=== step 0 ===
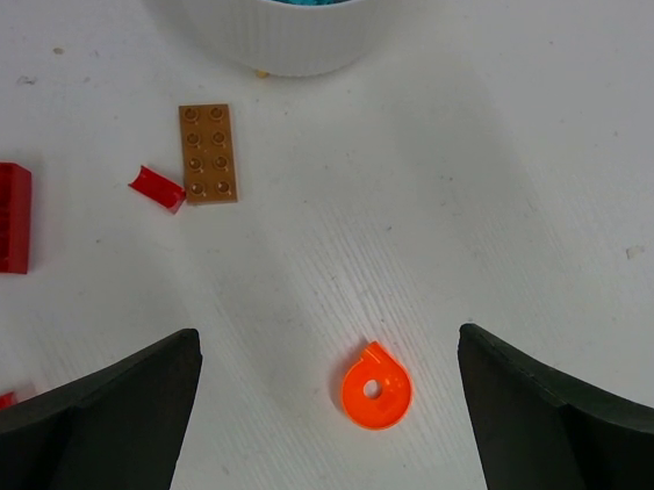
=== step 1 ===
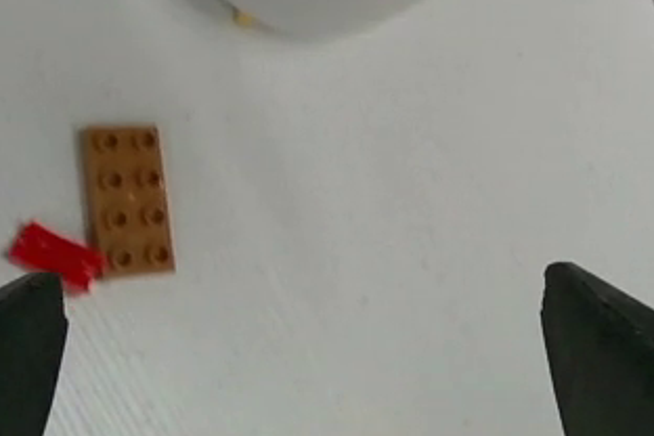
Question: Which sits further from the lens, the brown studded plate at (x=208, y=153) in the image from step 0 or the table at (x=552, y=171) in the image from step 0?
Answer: the table

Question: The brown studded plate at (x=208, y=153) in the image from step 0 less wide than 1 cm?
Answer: nope

